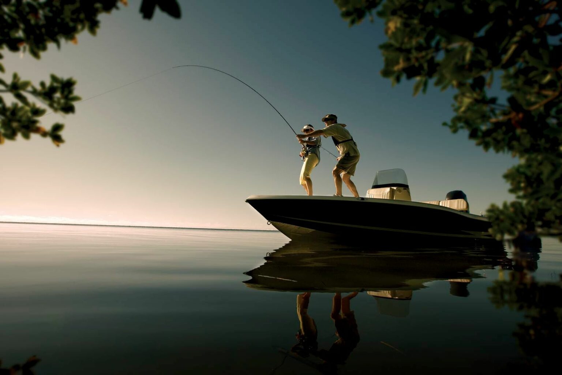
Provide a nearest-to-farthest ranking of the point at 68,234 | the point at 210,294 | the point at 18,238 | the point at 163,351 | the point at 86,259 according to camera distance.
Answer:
the point at 163,351
the point at 210,294
the point at 86,259
the point at 18,238
the point at 68,234

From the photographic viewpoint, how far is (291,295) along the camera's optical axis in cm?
230

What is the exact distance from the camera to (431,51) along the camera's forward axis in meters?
1.27

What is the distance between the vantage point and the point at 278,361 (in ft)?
3.99

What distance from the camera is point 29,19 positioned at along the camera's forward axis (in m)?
1.35

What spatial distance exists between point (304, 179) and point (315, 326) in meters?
6.24

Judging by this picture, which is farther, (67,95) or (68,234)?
(68,234)

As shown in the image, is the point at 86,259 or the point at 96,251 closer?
the point at 86,259

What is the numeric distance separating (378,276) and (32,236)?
1455 centimetres

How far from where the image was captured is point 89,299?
7.09 ft

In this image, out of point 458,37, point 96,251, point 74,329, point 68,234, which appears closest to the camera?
point 458,37

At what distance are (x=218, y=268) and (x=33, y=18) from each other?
10.9ft

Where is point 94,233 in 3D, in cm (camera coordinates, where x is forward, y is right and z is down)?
(1819, -1192, 296)

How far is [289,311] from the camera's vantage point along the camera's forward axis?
190 cm

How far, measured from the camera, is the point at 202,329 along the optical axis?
1.58m

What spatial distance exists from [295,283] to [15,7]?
266 centimetres

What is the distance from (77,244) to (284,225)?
6.02 metres

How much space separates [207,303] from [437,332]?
1.51 m

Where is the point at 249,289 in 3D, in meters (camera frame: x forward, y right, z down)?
(2.57, -0.29, 0.92)

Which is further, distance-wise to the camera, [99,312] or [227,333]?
[99,312]

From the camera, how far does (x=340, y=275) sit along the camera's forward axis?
321 centimetres

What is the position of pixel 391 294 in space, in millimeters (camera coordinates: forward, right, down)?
(2402, 935, 901)

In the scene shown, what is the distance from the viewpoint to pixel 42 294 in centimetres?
227
